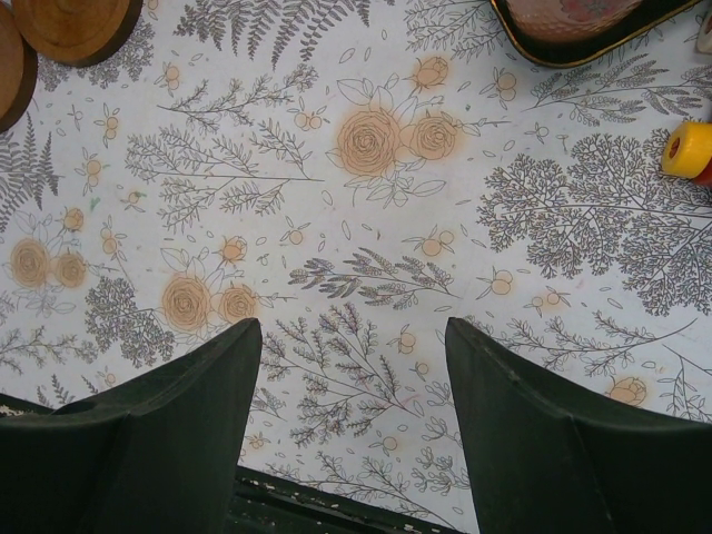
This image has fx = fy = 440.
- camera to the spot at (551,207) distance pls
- About 0.252 metres.
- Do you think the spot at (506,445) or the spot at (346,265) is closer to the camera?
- The spot at (506,445).
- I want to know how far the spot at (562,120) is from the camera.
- About 0.248 metres.
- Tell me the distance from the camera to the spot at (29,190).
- About 0.344 metres.
